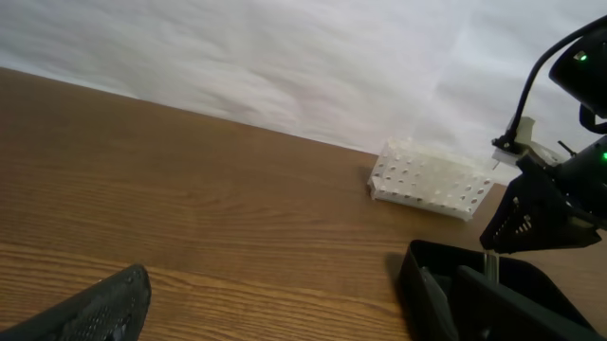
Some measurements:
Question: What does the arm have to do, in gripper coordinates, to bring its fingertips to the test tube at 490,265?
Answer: 20.9 cm to the right / 17.8 cm down / 20.7 cm forward.

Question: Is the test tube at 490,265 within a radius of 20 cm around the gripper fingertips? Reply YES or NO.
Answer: NO.

